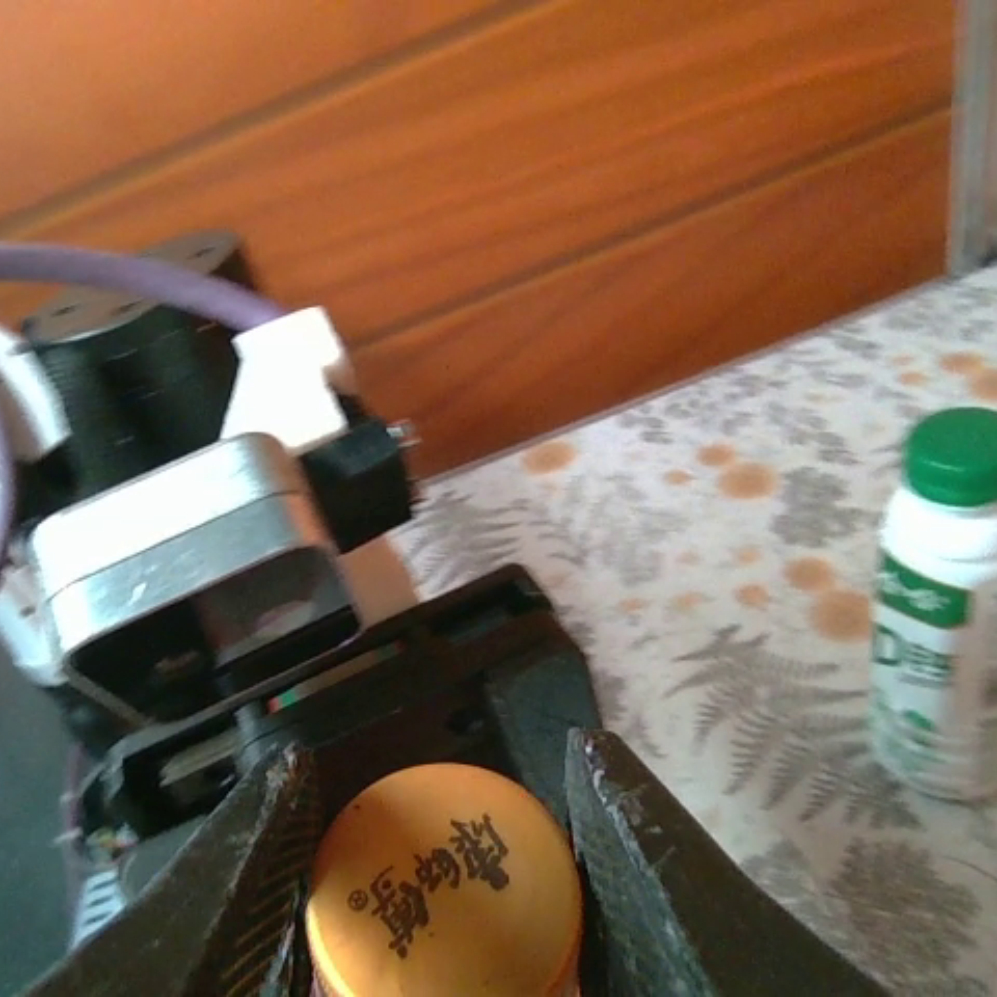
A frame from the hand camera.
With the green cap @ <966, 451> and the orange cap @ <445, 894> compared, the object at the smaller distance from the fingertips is the orange cap.
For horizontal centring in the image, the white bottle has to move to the left.
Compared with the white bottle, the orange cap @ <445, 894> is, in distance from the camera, closer.
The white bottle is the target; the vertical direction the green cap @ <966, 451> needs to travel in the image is down.
